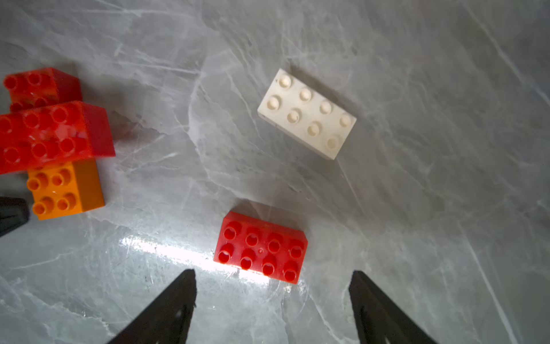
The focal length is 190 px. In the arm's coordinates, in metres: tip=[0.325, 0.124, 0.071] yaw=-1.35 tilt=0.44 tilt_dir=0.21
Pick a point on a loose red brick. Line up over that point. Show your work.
Loose red brick: at (261, 247)
Where the gripper would land: (274, 246)
Gap right in the image ≈ -0.009 m
Gap up in the image ≈ -0.002 m
Image right, in the arm's axes = (cos(yaw), sin(yaw)) = (cos(-1.35), sin(-1.35)) = (0.219, -0.976)
Image up, in the arm's axes = (-sin(yaw), cos(yaw)) = (0.976, 0.219)
Move = gap right × image right + gap up × image up = -0.009 × (0.219, -0.976) + (-0.002) × (0.976, 0.219) = (-0.004, 0.008) m
Goal = tip + move = (0.325, 0.124) + (-0.004, 0.008) = (0.321, 0.132) m
Length of the move = √((-0.004)² + 0.008²) = 0.009 m
Lined up to begin with (within 0.02 m)? 0.009 < 0.02, so yes
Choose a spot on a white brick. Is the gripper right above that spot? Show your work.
White brick: at (306, 115)
Where the gripper would land: (274, 246)
Gap right in the image ≈ 0.022 m
Gap up in the image ≈ 0.086 m
Image right, in the arm's axes = (cos(yaw), sin(yaw)) = (cos(-1.35), sin(-1.35)) = (0.219, -0.976)
Image up, in the arm's axes = (-sin(yaw), cos(yaw)) = (0.976, 0.219)
Move = gap right × image right + gap up × image up = 0.022 × (0.219, -0.976) + 0.086 × (0.976, 0.219) = (0.089, -0.003) m
Goal = tip + move = (0.325, 0.124) + (0.089, -0.003) = (0.414, 0.121) m
Length of the move = √(0.089² + (-0.003)²) = 0.089 m
Lined up (within 0.02 m)? 0.089 ≥ 0.02, so no
